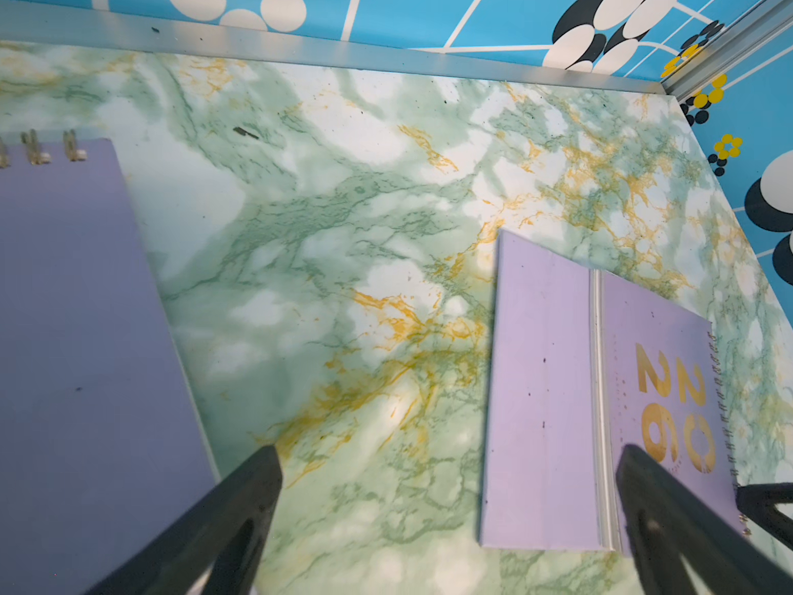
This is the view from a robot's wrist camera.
Operator: Left or right: which way must the jaws travel to line up with the lilac card-covered calendar near (605, 373)?
Robot: I'd say right.
Operator: If I'm looking through this camera, how far away is the lilac card-covered calendar near (605, 373)? I need it in centimetres.
Robot: It's roughly 22.8 cm from the lens.
